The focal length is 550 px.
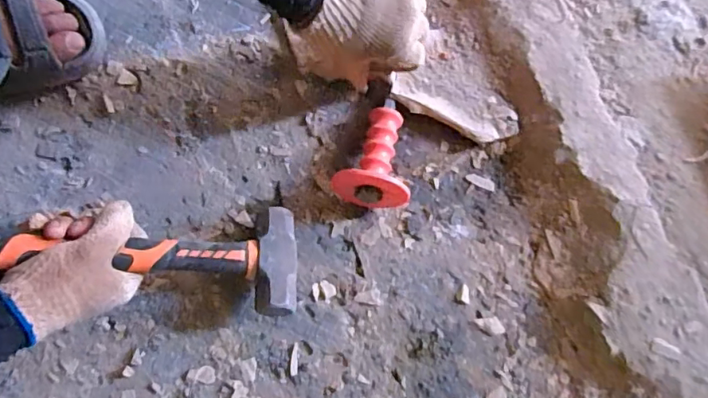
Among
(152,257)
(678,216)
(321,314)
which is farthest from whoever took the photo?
(678,216)

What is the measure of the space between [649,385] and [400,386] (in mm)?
239

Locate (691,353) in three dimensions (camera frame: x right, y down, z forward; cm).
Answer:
(32.0, 14.7, 56.8)

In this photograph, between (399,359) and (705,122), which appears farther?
(705,122)

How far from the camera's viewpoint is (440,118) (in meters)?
0.59

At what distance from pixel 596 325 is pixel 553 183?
0.15 m

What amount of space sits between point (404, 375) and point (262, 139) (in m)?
0.29

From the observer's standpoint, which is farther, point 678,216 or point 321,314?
point 678,216

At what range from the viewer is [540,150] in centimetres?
60.2

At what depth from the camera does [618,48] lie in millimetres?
660

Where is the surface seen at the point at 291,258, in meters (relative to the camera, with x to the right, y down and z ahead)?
(-0.061, 0.057, 0.523)

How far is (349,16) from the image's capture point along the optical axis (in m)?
0.47

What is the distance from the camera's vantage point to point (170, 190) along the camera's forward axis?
56.4 centimetres

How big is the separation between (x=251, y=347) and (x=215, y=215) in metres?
0.14

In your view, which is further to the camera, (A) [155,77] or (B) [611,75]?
(B) [611,75]

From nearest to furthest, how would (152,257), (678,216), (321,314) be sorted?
(152,257), (321,314), (678,216)

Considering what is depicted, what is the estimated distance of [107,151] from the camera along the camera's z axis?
0.56m

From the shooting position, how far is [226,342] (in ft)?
1.79

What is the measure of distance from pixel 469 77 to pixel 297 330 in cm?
32.9

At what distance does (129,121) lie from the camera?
1.861ft

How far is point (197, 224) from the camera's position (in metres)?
0.56

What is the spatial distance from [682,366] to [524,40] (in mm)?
358

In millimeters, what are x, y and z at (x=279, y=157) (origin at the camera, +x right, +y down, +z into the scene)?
(-82, -45, 584)
